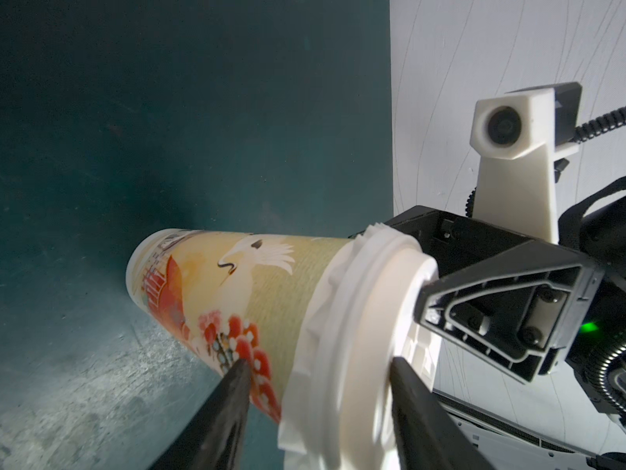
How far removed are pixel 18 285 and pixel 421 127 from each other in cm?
61.4

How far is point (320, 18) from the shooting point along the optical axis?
0.31 metres

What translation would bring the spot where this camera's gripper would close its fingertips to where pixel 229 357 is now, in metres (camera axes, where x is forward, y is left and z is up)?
(0.002, 0.033, 0.006)

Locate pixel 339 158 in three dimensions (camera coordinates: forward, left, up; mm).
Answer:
(380, -39, 105)

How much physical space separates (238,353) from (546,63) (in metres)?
0.62

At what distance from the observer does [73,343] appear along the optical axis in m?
0.16

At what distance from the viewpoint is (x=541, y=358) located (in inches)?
4.84

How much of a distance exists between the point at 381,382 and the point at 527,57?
601mm

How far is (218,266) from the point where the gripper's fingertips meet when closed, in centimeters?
6.0

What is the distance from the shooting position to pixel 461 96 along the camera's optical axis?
0.50 meters

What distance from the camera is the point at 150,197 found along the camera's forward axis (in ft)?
0.60

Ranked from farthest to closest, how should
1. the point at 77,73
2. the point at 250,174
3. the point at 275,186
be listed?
1. the point at 275,186
2. the point at 250,174
3. the point at 77,73

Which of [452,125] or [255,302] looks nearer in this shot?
[255,302]

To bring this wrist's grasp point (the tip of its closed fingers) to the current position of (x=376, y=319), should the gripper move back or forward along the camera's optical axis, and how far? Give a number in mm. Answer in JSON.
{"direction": "back", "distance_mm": 18}

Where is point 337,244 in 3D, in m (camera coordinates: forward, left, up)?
(0.101, -0.010, -0.003)

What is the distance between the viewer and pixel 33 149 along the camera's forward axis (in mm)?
136

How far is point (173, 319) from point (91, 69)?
141mm

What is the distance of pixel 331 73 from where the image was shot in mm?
341

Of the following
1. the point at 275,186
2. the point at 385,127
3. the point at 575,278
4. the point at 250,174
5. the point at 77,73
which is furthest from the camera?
the point at 385,127

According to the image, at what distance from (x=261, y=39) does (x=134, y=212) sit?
184mm

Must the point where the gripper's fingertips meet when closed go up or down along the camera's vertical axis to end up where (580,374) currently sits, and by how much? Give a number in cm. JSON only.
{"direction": "down", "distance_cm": 3.2}

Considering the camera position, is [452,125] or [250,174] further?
[452,125]

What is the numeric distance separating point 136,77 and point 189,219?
0.09 metres

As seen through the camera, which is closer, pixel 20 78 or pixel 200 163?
pixel 20 78

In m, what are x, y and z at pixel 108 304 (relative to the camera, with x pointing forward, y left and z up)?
(0.170, 0.129, -0.041)

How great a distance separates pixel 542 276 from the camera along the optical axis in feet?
0.39

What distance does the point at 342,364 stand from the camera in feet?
0.24
